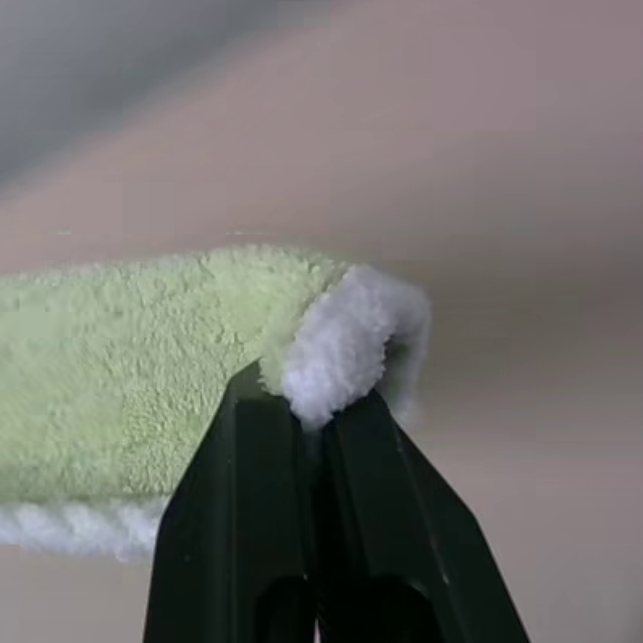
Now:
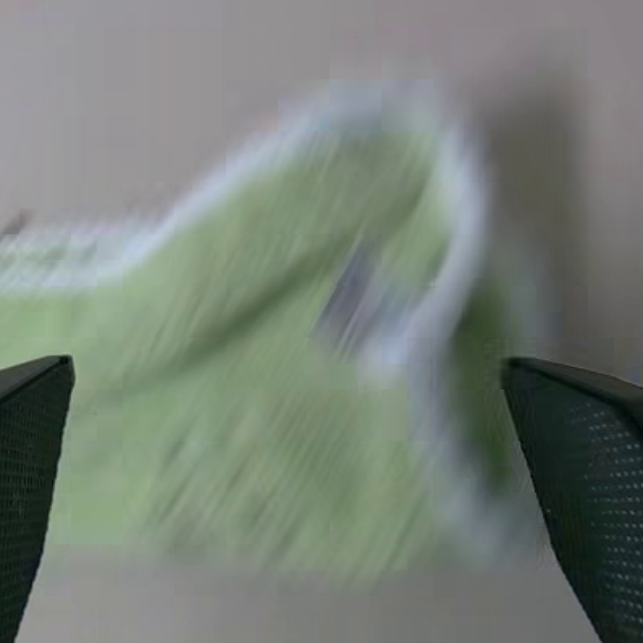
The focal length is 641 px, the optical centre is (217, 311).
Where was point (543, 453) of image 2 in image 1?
on the gripper
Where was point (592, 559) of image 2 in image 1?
on the gripper
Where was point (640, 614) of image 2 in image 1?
on the gripper
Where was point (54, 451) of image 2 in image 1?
on the gripper
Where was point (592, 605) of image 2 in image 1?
on the gripper
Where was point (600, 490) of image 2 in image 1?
on the gripper
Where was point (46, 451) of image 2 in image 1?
on the gripper
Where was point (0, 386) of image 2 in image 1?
on the gripper
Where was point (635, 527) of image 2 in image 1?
on the gripper
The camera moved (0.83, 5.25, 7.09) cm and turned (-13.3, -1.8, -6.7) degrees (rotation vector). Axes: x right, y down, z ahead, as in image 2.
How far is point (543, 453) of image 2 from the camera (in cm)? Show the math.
Match in image 1: it moves with the camera, so can't triangulate
Depth: about 9.2 cm
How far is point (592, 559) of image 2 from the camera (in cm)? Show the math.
Match in image 1: it moves with the camera, so can't triangulate
Depth: about 7.9 cm
